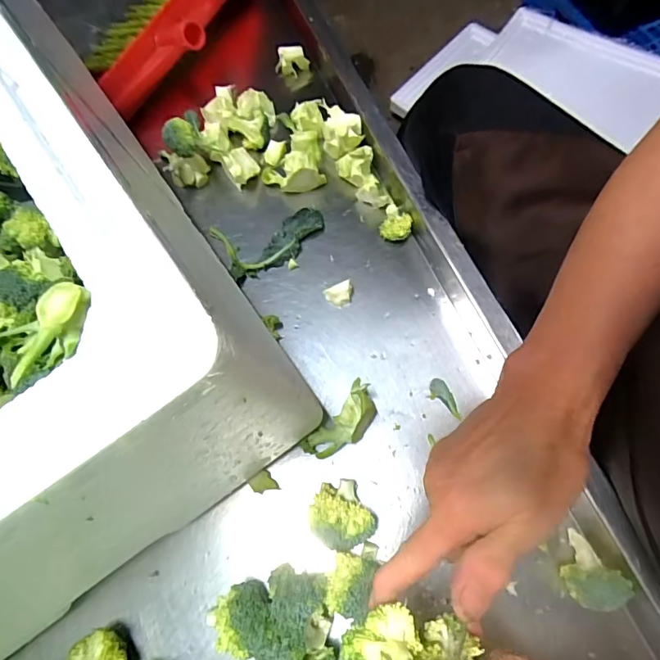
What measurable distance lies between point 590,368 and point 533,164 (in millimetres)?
205

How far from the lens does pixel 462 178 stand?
0.406m

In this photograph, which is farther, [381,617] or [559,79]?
[559,79]

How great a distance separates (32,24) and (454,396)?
0.549 metres

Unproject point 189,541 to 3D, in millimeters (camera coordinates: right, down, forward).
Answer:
(-122, 183, 401)

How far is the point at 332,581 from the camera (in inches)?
13.38

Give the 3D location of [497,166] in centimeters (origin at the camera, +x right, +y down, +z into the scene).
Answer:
(13.9, -13.6, 38.5)

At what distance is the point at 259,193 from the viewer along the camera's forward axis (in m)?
0.527

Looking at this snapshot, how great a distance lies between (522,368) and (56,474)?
0.767ft

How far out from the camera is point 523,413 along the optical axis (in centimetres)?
24.9

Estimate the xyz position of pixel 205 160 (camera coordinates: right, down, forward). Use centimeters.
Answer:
(-14.0, -19.0, 52.1)

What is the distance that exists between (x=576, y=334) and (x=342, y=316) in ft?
0.779

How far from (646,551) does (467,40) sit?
5.054ft

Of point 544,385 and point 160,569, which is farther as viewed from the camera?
point 160,569

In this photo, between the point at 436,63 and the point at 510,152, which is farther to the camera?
the point at 436,63

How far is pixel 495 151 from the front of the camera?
1.252 ft

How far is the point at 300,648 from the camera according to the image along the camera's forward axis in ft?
1.010

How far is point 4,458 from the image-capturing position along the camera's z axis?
0.499 feet

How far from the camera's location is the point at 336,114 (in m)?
0.510

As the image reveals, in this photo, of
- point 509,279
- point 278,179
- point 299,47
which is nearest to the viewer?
point 509,279

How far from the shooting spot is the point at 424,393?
16.88 inches

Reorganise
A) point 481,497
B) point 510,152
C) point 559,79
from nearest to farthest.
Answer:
point 481,497 → point 510,152 → point 559,79

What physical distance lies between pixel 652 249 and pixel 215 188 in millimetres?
429
